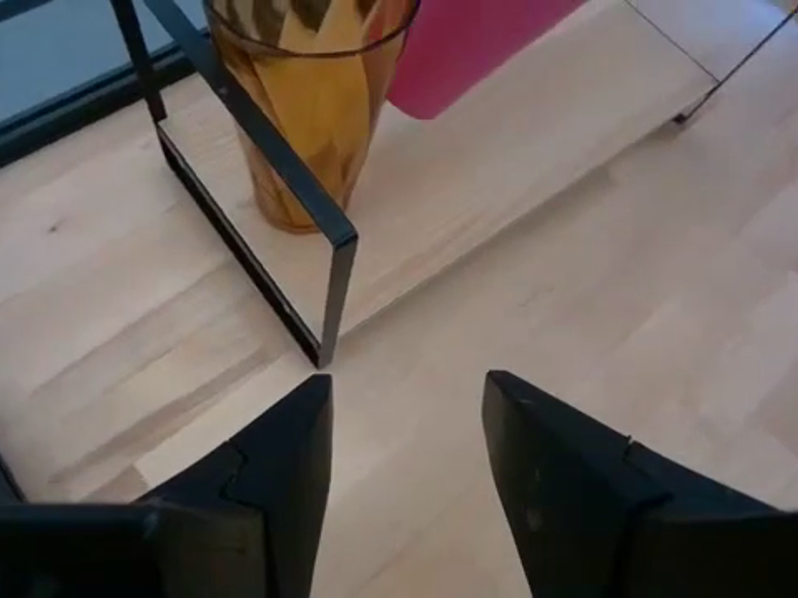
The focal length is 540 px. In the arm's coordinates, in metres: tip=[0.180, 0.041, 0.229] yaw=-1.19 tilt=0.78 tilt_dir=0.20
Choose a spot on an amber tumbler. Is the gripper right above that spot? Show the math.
Amber tumbler: at (311, 50)
Spot straight below the gripper: (299, 494)
Error right in the image ≈ -0.017 m (measured parallel to the ground, though from here the point appears right of the landing spot)
Error up in the image ≈ 0.139 m
Image right, in the arm's axes = (cos(yaw), sin(yaw)) = (cos(-1.19), sin(-1.19)) = (0.372, -0.928)
Image up, in the arm's axes = (-sin(yaw), cos(yaw)) = (0.928, 0.372)
Move = error right × image right + error up × image up = -0.017 × (0.372, -0.928) + 0.139 × (0.928, 0.372) = (0.123, 0.067) m
New position = tip + move = (0.180, 0.041) + (0.123, 0.067) = (0.303, 0.108) m
Distance to move = √(0.123² + 0.067²) = 0.140 m
Lined up (within 0.02 m)? 0.140 ≥ 0.02, so no
